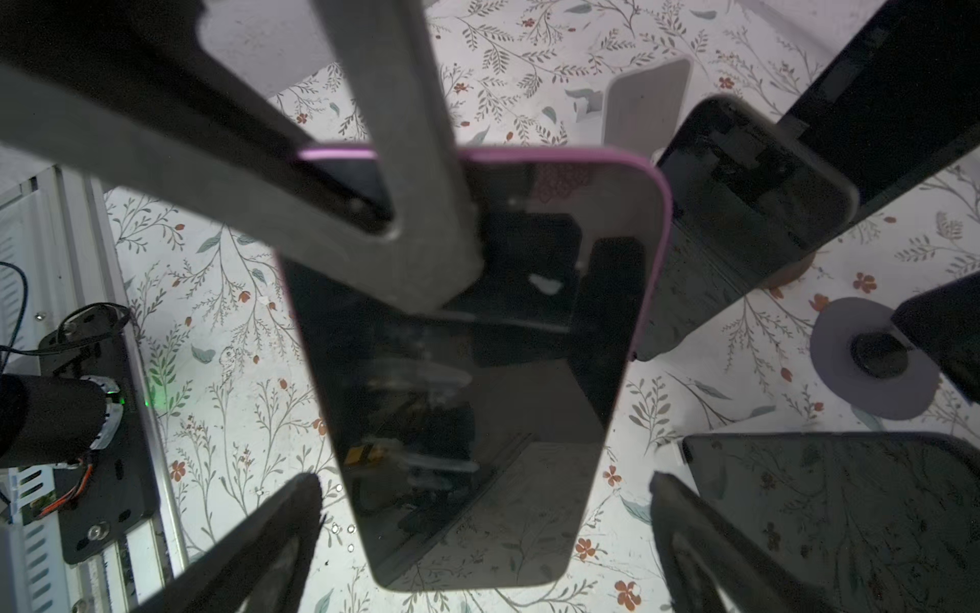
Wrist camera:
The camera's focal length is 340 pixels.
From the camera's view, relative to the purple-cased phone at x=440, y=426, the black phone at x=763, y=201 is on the right.
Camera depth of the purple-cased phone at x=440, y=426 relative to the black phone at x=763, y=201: closer.
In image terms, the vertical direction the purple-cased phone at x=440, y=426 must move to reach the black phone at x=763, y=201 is up.
